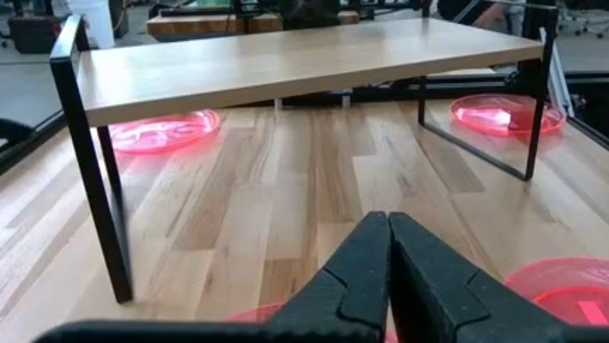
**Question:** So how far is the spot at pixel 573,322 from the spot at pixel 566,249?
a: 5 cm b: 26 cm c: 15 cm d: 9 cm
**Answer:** d

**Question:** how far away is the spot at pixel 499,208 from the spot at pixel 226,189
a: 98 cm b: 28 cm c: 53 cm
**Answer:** b

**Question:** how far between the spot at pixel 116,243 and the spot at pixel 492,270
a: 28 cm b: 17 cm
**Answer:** a

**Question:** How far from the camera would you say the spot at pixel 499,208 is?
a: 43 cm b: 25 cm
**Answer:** a

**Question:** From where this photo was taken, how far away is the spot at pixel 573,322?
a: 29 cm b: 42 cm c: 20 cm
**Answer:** a

